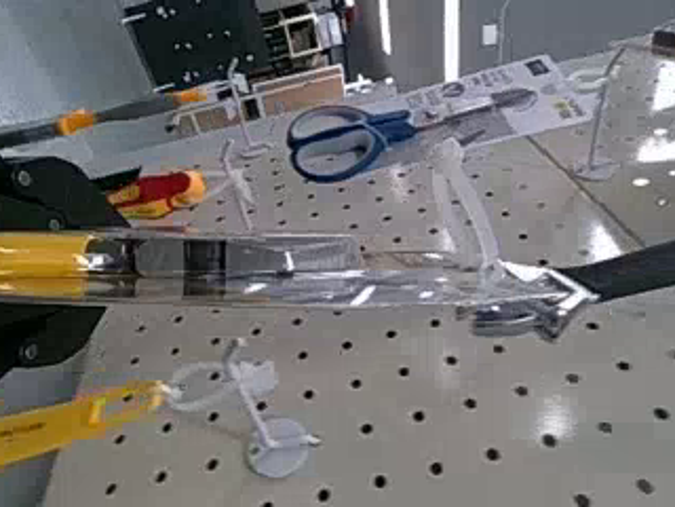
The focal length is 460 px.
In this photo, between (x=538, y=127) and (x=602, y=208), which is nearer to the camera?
(x=538, y=127)

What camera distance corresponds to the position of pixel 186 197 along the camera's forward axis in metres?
0.314

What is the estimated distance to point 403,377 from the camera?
269 millimetres

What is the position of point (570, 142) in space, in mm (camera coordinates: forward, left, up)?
(418, -209, 100)

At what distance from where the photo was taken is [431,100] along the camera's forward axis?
13.16 inches

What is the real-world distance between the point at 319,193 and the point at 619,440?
0.955 ft

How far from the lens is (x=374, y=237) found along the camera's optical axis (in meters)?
0.365

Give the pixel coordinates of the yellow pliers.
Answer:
[13,256]

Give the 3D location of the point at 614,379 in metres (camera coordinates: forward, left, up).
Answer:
(0.250, -0.149, -0.068)

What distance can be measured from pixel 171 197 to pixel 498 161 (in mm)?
283

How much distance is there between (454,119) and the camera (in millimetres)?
318

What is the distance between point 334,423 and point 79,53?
325.0cm

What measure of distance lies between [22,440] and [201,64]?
4680 mm

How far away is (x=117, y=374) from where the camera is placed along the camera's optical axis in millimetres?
301

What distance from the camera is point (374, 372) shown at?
0.897 ft

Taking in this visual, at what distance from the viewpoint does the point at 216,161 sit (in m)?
0.506

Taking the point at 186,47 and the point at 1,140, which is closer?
the point at 1,140
